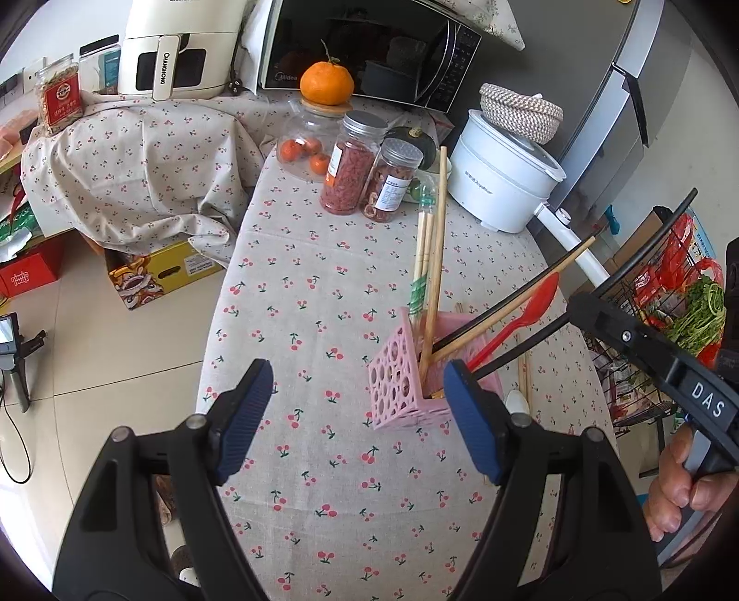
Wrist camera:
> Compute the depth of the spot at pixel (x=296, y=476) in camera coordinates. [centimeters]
19.6 centimeters
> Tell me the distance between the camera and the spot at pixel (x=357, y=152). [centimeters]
32.9 centimeters
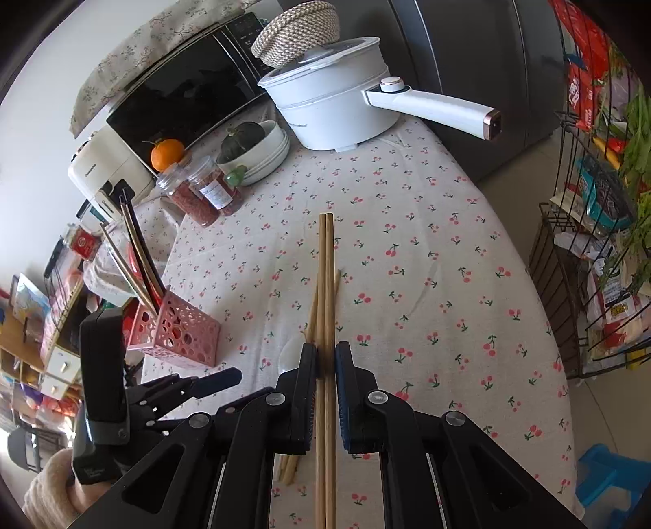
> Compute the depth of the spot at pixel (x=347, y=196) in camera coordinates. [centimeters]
34.8 centimeters
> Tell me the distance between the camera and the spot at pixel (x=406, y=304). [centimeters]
23.7 centimeters
